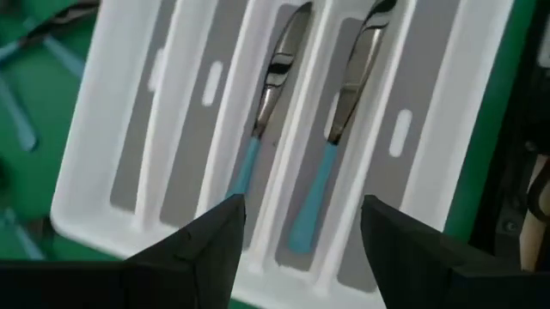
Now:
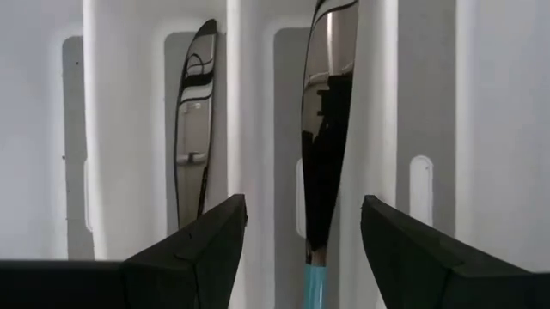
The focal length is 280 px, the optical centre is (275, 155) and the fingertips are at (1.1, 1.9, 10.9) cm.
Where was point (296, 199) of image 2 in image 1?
[329, 115]
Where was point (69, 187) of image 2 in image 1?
[198, 77]
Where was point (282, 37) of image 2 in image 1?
[346, 22]
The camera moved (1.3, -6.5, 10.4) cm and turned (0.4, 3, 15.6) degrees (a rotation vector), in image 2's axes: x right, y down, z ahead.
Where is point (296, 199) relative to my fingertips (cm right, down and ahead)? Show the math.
Same point in image 1: (329, 115)
Lens distortion: small
With the camera's turn undone = (329, 115) rotated by (-0.4, -3, -15.6) degrees = (302, 106)
Disparity in y = 106 - 199 = -93 px
Pixels from centre = 106 - 155 = -49 px
Depth = (focal length × move down - pixels from centre × move ahead) / disparity = (280 × (-6.5) - (-49) × 10.4) / (-93) = (-1820 - (-509.6)) / (-93) = -1310.4 / (-93) = 14.1 cm
Right of the camera = (x - centre x) × depth / focal length = (296 - 275) × 14.1 / 280 = 1.1 cm
Down from the camera = (y - centre y) × depth / focal length = (199 - 155) × 14.1 / 280 = 2.2 cm
Offset = (right, down, depth) - fingertips = (1.1, 2.2, 14.1) - (1.1, 1.9, 10.9) = (0.0, 0.3, 3.2) cm
Between the fingers? no
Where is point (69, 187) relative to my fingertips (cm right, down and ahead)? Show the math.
Same point in image 1: (198, 77)
Lens distortion: small
With the camera's turn undone = (198, 77) rotated by (-0.4, -3, -15.6) degrees = (164, 104)
Disparity in x = 164 - 69 = 95 px
Pixels from centre = 164 - 275 = -111 px
Depth = (focal length × move right - pixels from centre × move ahead) / disparity = (280 × 1.3 - (-111) × 10.4) / 95 = (364 - (-1154.4)) / 95 = 1518.4 / 95 = 16.0 cm
Right of the camera ≈ -12.0 cm
Down from the camera ≈ 1.8 cm
Offset = (right, down, depth) - fingertips = (-12.0, 1.8, 16.0) - (1.1, 1.9, 10.9) = (-13.1, -0.1, 5.1) cm
Between the fingers? no
